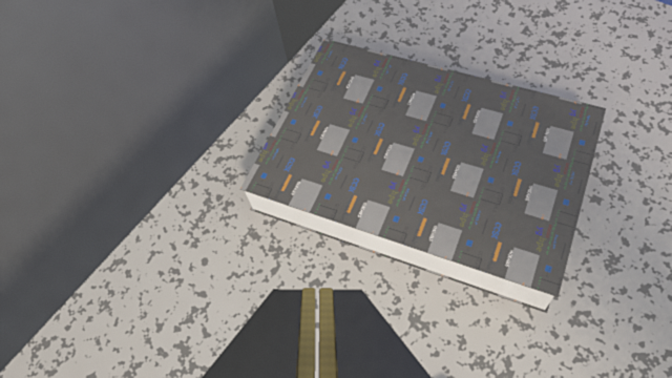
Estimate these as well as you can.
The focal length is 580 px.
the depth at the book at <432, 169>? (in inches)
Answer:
16.6
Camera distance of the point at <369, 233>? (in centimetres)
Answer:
40.6
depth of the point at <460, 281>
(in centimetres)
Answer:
41.0
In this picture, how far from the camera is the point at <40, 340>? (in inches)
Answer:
16.5
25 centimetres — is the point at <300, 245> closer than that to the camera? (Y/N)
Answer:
N
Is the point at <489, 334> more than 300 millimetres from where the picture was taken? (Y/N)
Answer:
Y
